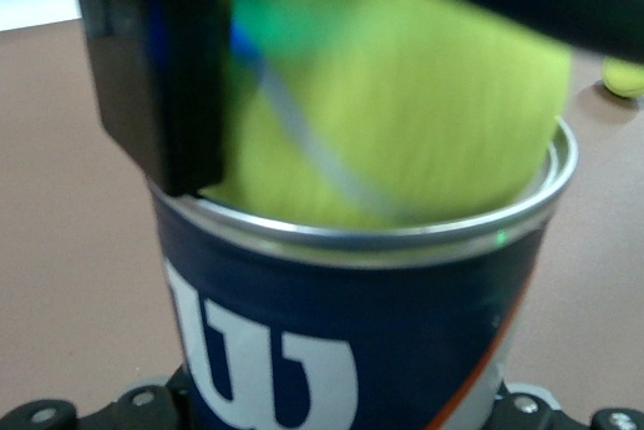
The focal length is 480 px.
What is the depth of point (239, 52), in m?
0.065
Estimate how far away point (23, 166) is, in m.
0.346
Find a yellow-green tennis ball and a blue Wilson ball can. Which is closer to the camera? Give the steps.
Yellow-green tennis ball: pixel (629, 80), depth ≈ 55.3 cm
Blue Wilson ball can: pixel (344, 350), depth ≈ 7.3 cm
Depths: 7.3 < 55.3
Closer to the camera: blue Wilson ball can
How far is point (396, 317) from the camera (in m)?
0.070
